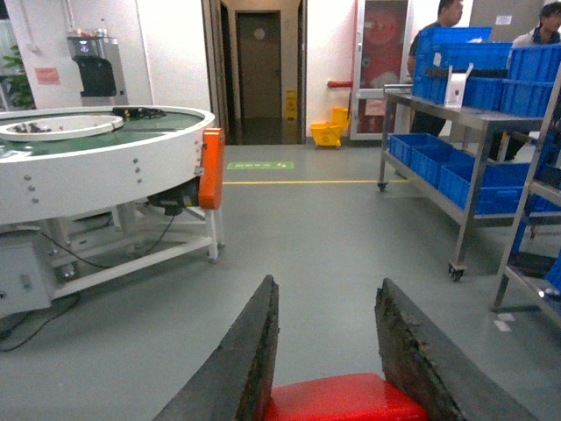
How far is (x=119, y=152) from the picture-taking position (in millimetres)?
1420

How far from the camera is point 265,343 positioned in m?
0.08

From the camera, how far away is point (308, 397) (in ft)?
0.25

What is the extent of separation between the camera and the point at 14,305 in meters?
1.47

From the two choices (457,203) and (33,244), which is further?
(457,203)

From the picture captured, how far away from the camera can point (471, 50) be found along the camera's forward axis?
2239 millimetres

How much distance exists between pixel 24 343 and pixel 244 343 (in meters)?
1.95

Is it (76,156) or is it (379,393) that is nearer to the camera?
(379,393)

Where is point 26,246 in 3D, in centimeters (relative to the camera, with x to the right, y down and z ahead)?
(-104.6, 11.6, 141.6)

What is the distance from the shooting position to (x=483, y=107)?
2089mm

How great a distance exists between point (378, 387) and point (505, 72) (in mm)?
2591

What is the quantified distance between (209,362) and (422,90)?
3.00m

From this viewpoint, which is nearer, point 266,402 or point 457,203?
point 266,402

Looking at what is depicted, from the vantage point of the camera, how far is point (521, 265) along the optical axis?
65.51 inches

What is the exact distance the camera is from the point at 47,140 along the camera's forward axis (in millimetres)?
1723

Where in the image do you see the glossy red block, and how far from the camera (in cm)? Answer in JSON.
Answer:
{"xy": [342, 399], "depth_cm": 7.5}

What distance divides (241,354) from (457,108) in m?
2.40

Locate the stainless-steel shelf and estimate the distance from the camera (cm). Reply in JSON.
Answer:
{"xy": [473, 175], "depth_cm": 176.4}

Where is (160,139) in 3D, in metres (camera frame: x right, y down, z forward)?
(-0.553, -0.350, 1.554)
